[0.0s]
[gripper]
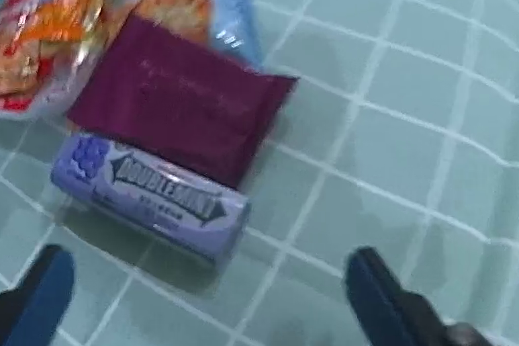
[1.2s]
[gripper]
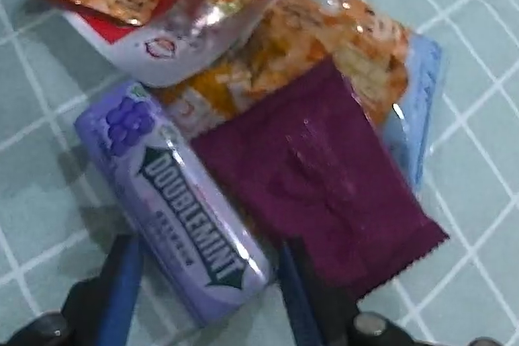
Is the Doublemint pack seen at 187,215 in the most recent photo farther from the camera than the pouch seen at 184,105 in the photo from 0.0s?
nope

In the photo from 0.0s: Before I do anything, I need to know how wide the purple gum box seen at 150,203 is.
roughly 2.6 cm

